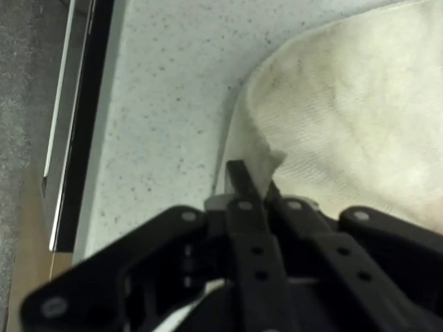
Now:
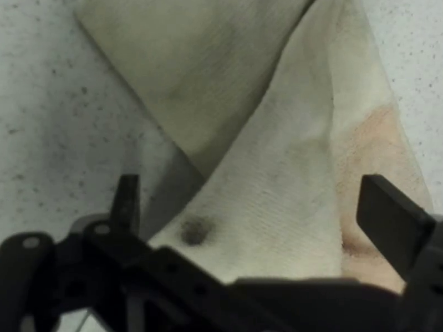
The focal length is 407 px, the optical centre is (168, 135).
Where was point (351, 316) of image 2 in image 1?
on the gripper
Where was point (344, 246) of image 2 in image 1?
hidden
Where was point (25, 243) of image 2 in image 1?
on the gripper
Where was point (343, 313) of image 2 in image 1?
on the gripper
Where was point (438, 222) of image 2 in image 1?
on the gripper
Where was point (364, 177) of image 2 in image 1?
on the gripper
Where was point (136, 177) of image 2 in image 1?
on the gripper
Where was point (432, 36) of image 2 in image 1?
out of view
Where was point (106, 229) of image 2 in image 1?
on the gripper
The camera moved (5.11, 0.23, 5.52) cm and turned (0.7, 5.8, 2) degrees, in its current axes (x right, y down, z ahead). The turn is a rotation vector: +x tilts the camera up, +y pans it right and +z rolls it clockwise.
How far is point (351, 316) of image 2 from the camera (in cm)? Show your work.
Match in image 1: it moves with the camera, so can't triangulate
Depth by eye ≈ 8.6 cm
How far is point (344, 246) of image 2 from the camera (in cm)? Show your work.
Match in image 1: hidden, so can't triangulate
Depth by eye ≈ 22.6 cm
